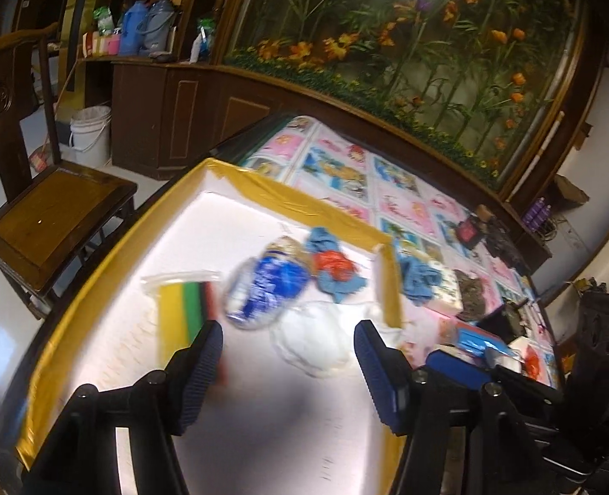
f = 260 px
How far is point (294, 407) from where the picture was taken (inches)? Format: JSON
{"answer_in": 6.5}
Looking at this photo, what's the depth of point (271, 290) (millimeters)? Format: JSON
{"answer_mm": 198}
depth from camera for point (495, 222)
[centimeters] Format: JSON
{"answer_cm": 63.2}
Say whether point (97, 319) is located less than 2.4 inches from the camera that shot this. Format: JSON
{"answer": false}
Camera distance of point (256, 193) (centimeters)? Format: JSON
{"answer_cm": 28.2}
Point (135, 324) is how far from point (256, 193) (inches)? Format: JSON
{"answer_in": 7.3}
